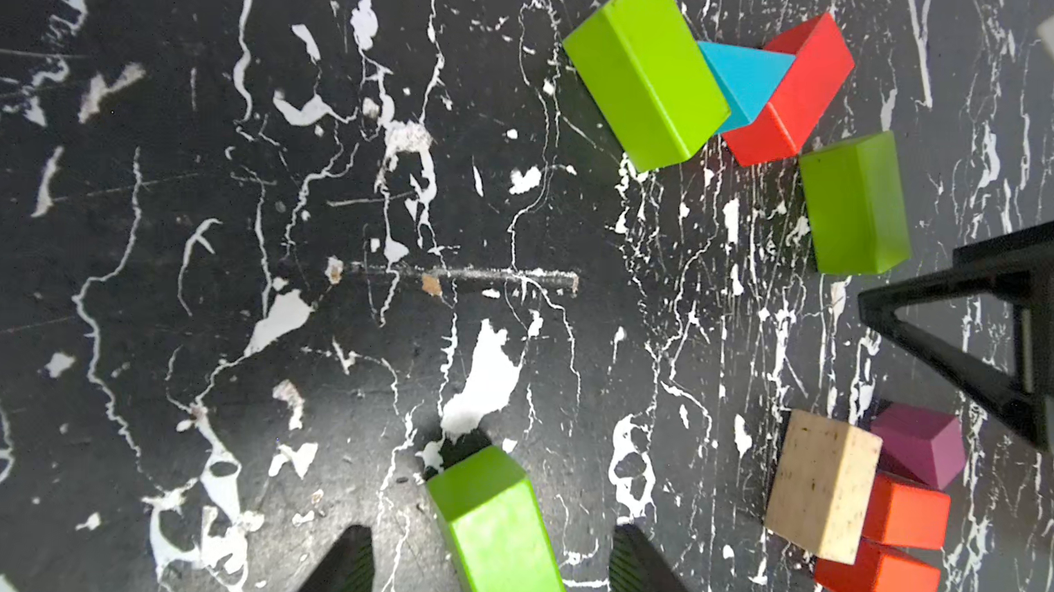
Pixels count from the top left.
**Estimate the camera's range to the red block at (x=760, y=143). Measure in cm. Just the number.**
20.3

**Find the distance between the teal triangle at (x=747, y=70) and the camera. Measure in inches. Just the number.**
7.1

